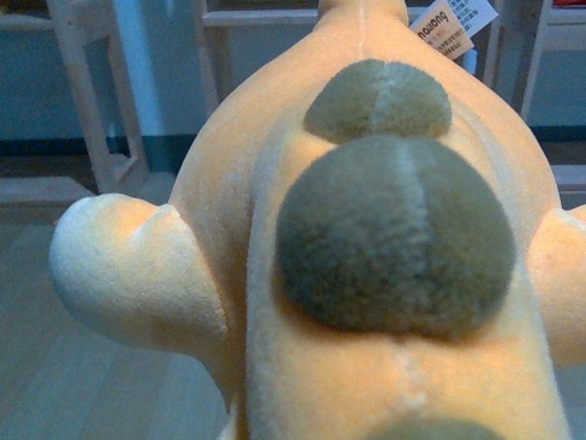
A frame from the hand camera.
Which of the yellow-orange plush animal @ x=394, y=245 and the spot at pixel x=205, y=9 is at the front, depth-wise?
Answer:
the yellow-orange plush animal @ x=394, y=245
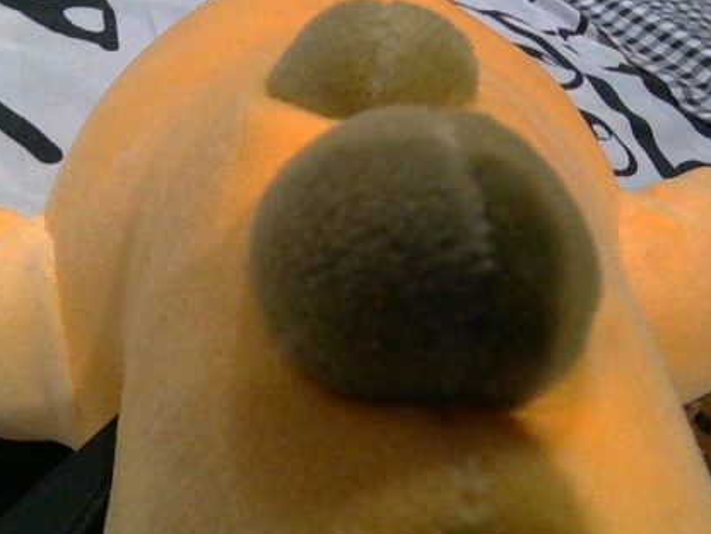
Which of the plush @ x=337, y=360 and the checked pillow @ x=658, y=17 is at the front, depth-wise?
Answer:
the plush
